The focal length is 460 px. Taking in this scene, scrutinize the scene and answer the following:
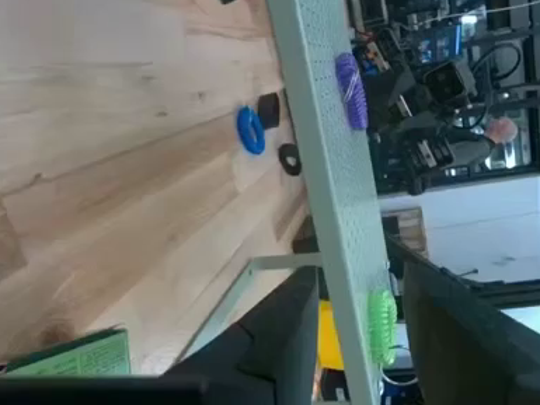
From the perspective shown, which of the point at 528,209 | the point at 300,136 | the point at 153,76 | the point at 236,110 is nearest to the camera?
the point at 300,136

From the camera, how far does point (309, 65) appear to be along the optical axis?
7.47 inches

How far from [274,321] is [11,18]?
22.0 centimetres

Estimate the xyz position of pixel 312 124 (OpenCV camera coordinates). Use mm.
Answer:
(19, -34, 196)

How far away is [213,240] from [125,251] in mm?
113

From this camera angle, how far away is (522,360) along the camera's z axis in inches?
2.27

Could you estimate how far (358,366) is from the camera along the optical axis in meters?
0.23

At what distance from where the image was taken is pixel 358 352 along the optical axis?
0.734ft

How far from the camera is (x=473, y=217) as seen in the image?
312.3cm

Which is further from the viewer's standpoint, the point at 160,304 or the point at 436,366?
the point at 160,304

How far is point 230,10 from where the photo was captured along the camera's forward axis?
1.615 feet

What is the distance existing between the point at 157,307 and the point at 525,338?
0.862 ft

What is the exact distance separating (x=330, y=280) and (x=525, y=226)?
11.026ft

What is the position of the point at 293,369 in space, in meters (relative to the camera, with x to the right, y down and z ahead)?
(0.004, 0.025, 0.068)

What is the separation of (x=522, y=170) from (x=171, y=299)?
3.22 meters

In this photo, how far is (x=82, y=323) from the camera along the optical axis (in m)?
0.24

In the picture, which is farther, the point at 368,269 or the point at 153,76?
the point at 153,76

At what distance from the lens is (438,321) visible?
3.07 inches

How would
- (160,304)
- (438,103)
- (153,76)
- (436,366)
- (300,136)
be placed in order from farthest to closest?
1. (438,103)
2. (153,76)
3. (160,304)
4. (300,136)
5. (436,366)

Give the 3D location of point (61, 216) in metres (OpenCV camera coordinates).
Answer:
(-0.102, 0.007, 0.236)

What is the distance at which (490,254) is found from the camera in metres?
3.17

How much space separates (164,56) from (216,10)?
0.438ft
